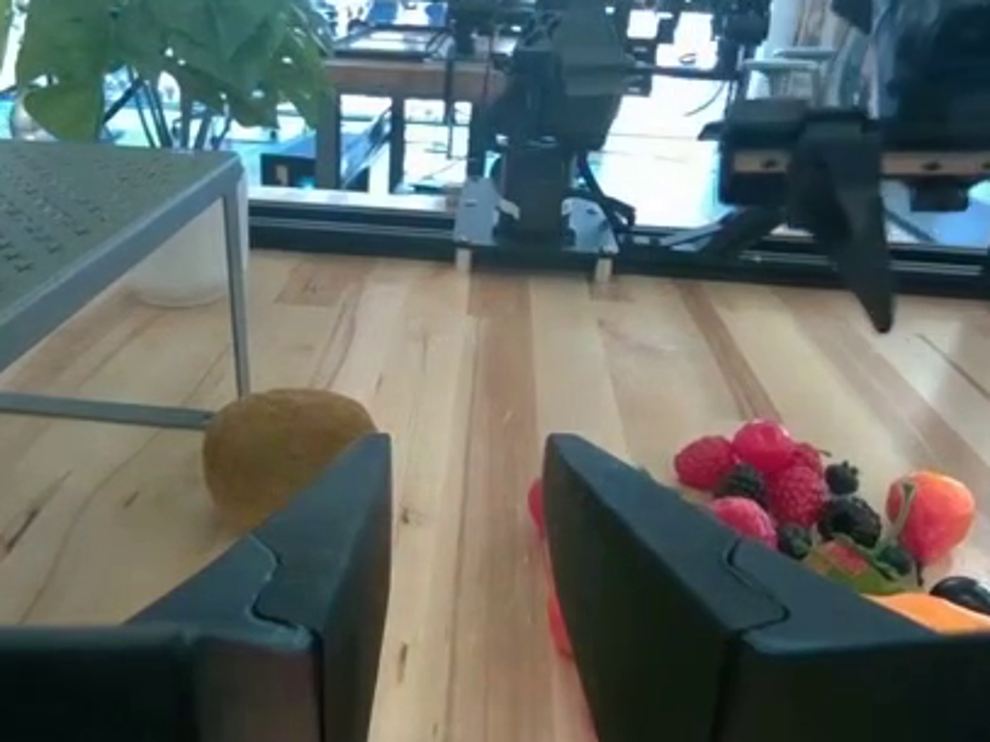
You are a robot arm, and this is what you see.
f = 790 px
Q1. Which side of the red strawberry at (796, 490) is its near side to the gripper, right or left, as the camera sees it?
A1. Left

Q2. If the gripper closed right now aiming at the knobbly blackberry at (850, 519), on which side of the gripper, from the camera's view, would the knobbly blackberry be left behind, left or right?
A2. Right

